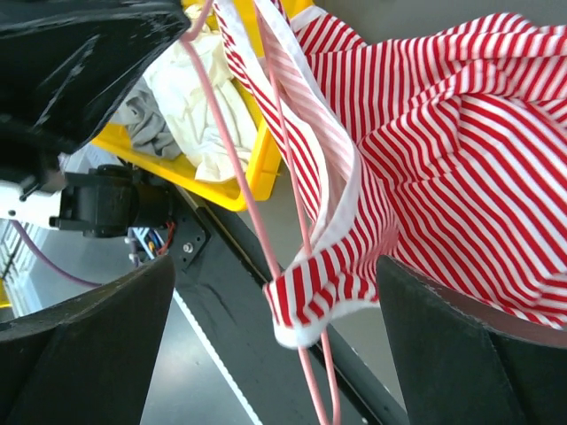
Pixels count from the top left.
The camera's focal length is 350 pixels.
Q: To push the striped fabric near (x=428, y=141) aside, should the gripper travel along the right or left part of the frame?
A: right
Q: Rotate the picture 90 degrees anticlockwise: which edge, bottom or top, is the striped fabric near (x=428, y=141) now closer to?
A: top
